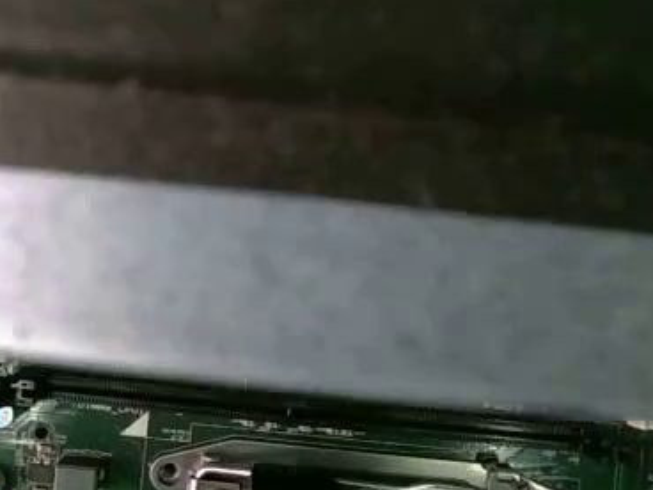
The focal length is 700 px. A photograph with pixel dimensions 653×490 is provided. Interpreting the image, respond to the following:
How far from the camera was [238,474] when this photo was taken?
0.171 m

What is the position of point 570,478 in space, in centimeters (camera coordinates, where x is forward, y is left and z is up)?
(18.4, -5.9, -5.7)

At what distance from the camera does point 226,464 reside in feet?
0.563

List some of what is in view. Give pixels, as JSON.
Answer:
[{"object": "case wall", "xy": [240, 123]}]

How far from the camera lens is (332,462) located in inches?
6.86

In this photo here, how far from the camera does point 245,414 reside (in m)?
0.170

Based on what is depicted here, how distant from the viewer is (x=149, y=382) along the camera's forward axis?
16.8 centimetres

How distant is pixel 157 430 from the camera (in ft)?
0.562

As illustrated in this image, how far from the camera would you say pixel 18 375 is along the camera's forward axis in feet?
0.541

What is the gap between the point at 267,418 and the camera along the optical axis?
0.170m

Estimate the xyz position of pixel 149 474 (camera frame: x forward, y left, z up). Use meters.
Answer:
(0.170, 0.043, -0.056)
